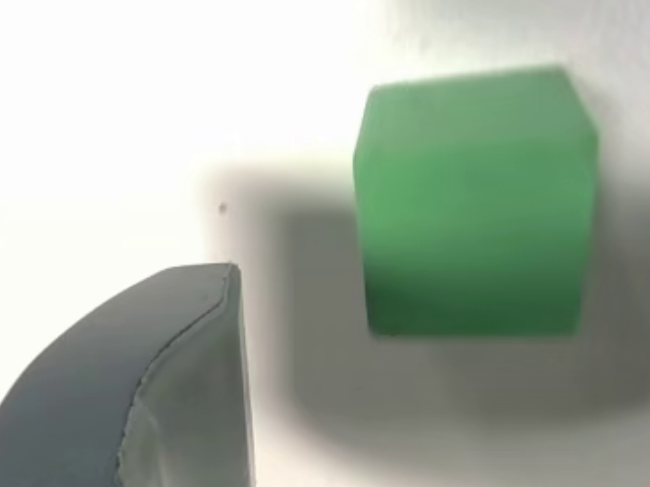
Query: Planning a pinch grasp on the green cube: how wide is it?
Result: It measures about 3.9 cm.
